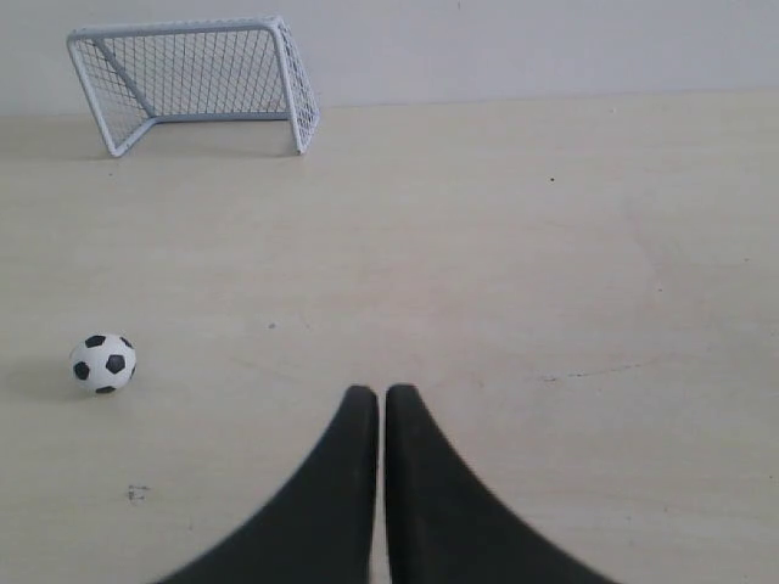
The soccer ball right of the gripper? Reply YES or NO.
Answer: NO
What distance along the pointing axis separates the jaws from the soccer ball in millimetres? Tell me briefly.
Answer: The approach depth from the fingertips to the soccer ball is about 195mm.
